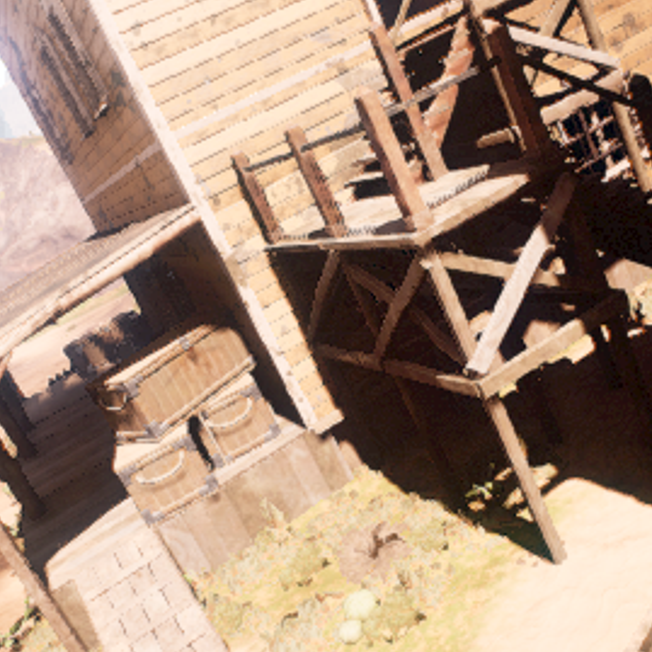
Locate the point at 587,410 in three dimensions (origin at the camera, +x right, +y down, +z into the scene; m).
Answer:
(3.20, 1.05, 9.42)

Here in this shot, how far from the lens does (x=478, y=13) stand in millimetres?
8451

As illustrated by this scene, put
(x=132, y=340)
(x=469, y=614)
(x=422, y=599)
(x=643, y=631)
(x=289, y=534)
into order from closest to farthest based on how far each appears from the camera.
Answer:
(x=643, y=631) → (x=469, y=614) → (x=422, y=599) → (x=289, y=534) → (x=132, y=340)

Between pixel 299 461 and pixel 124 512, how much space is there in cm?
247

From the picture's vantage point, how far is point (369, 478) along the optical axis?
33.8 feet

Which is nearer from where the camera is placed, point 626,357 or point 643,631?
point 643,631

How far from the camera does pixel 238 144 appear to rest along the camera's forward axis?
377 inches

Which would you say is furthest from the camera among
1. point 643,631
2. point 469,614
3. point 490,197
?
point 469,614

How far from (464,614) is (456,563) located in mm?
766

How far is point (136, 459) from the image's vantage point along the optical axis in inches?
369

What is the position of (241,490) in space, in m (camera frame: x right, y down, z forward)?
(-1.08, 2.13, 9.88)

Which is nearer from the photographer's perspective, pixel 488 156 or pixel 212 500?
pixel 212 500

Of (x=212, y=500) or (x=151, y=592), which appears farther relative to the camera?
(x=212, y=500)

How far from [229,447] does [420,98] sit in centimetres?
574

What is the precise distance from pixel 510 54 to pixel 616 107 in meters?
3.49

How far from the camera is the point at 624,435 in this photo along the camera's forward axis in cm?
856

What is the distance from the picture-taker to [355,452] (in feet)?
34.8

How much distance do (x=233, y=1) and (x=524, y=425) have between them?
6293 mm

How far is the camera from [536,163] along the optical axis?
21.9 ft

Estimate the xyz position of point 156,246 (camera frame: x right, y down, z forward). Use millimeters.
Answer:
(-2008, -931, 9258)

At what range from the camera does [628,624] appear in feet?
19.8

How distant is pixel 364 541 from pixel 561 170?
4414mm

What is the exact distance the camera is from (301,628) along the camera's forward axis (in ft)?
25.3
